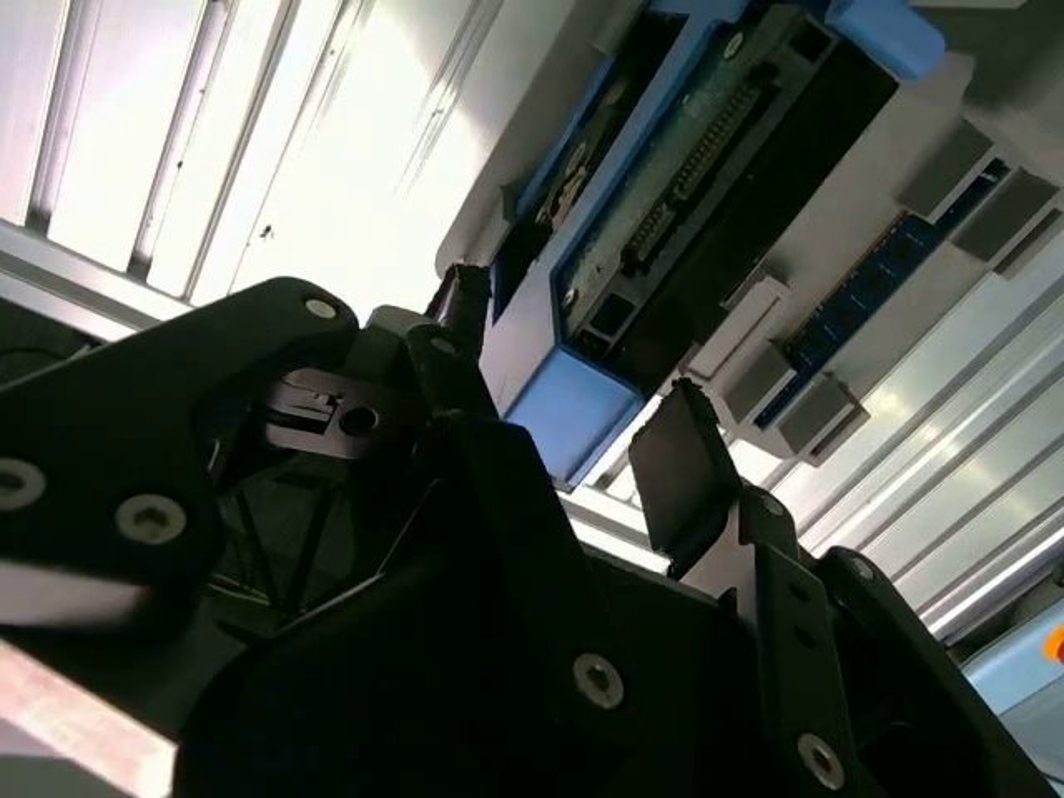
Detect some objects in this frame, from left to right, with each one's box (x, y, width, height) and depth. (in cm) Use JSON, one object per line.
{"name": "blue plastic housing", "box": [480, 0, 453, 487], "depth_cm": 13.2}
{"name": "red yellow emergency button", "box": [1044, 627, 20, 36], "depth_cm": 38.0}

